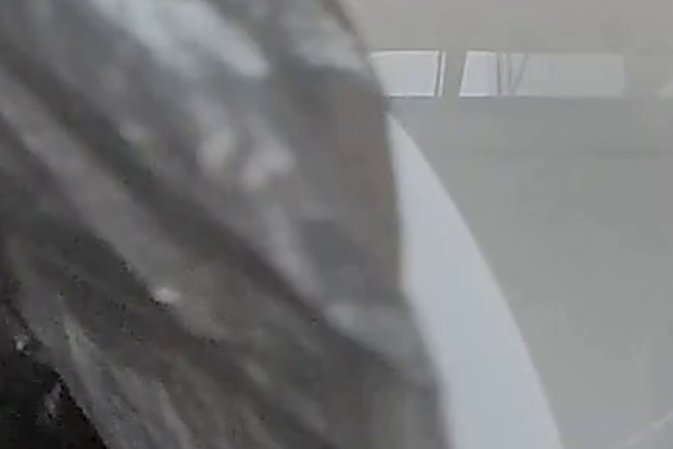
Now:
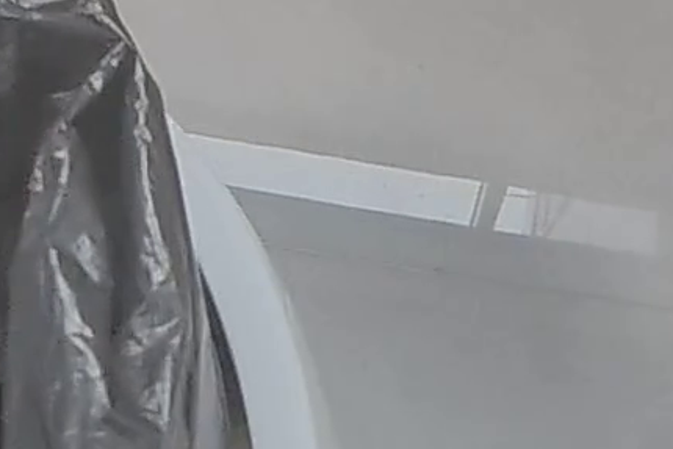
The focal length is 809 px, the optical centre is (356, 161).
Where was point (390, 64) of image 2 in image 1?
out of view
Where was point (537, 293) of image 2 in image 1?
[523, 159]
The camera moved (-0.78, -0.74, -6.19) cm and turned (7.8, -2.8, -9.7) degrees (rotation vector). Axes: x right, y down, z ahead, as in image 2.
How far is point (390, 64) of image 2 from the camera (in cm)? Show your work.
Same point in image 1: out of view, so can't triangulate
Depth: about 43.7 cm
